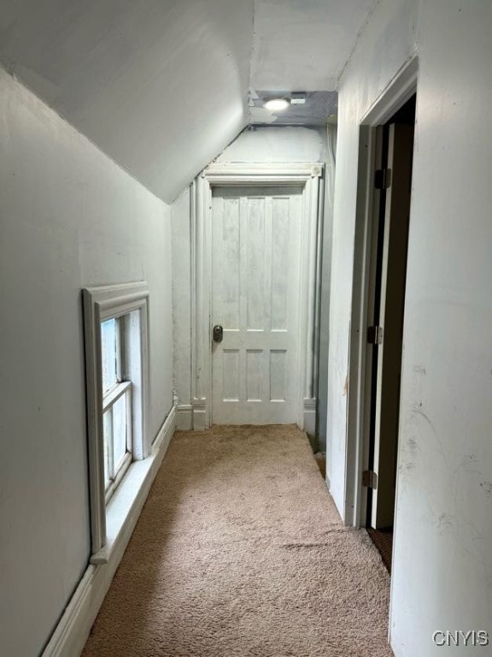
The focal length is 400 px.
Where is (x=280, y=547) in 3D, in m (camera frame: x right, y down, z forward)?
(0.16, 1.03, 1.89)

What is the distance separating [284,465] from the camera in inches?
107

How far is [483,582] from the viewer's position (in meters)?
0.87

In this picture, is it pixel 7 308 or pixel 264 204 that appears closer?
pixel 7 308

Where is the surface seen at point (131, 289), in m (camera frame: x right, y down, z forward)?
(-0.57, -0.19, 1.98)

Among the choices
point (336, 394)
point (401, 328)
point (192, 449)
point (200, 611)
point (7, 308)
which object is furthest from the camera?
point (192, 449)

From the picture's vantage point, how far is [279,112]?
2.83 metres

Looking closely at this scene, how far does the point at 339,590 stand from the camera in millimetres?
1627

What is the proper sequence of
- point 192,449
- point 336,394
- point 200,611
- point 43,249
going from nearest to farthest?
point 43,249 → point 200,611 → point 336,394 → point 192,449

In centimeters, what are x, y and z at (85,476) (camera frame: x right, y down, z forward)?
(-58, 54, 145)

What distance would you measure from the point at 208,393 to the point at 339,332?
4.98ft

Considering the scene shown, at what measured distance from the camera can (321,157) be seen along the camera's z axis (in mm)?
3098

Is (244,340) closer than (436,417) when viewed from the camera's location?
No

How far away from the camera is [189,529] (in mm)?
2016

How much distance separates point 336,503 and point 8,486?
69.4 inches

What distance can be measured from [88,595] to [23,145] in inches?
56.2

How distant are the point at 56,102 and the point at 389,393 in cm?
176

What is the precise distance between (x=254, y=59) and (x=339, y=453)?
2160mm

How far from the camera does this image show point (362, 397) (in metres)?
1.96

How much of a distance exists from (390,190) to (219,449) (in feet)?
6.88

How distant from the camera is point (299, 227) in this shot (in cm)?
323

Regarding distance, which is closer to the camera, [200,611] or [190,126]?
[200,611]

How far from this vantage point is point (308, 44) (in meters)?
1.96
